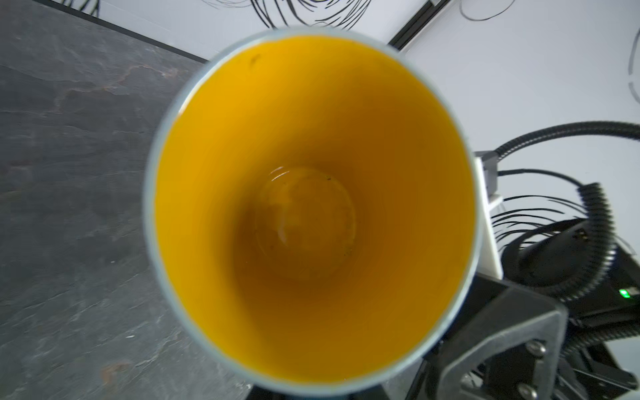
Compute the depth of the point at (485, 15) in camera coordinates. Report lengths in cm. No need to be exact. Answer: about 55 centimeters
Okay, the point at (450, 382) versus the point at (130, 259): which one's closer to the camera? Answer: the point at (450, 382)
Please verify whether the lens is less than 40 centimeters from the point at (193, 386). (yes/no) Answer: yes
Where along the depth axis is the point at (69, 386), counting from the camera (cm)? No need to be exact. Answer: about 18 centimeters
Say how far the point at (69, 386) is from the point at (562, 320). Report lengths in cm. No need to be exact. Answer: about 34 centimeters
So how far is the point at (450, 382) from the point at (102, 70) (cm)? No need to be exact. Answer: about 48 centimeters
